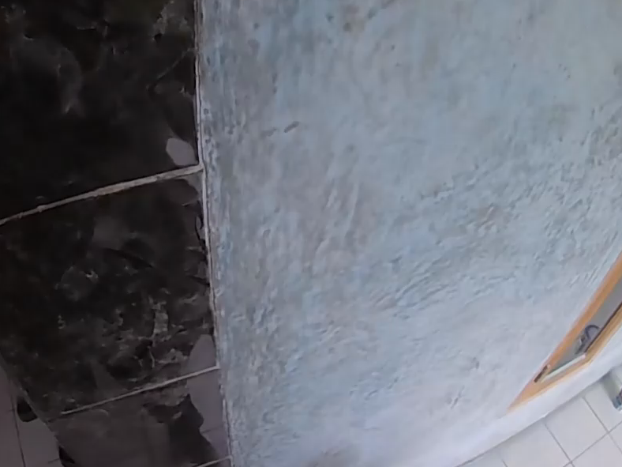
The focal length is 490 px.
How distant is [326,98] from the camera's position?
0.342 metres

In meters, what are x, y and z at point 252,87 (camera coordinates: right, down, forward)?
(-0.038, -0.098, 0.311)

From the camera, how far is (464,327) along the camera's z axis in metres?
0.729

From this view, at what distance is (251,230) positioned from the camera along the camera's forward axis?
1.293ft

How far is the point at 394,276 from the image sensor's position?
538mm

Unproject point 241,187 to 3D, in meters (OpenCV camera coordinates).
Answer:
(-0.051, -0.035, 0.362)

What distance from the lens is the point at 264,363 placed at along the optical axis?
536mm

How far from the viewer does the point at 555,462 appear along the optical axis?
1715 mm

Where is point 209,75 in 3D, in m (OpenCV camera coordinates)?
(-0.062, -0.101, 0.289)

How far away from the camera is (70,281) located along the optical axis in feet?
1.110

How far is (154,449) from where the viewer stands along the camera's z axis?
0.550m

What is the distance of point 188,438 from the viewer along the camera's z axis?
0.569 meters
